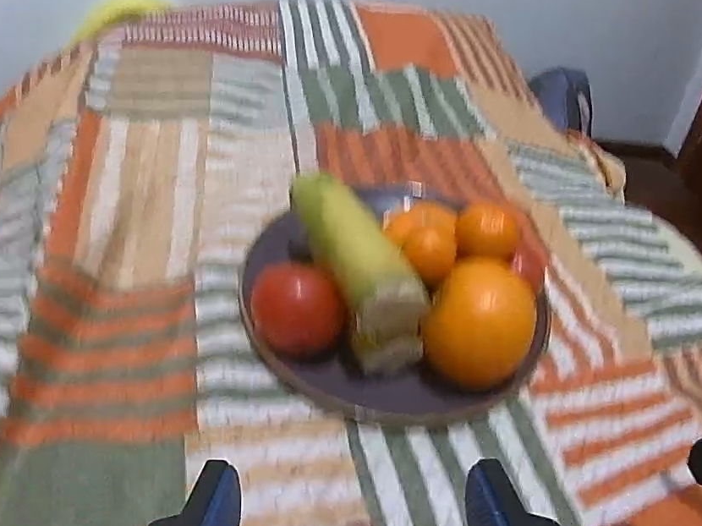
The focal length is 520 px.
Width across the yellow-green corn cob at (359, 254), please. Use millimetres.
37 millimetres.
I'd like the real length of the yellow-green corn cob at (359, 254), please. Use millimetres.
120 millimetres.
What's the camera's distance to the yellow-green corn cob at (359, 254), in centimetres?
25.3 centimetres.
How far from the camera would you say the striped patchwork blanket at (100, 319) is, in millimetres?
298 millimetres.
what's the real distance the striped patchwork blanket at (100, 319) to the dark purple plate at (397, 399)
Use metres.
0.189 metres.
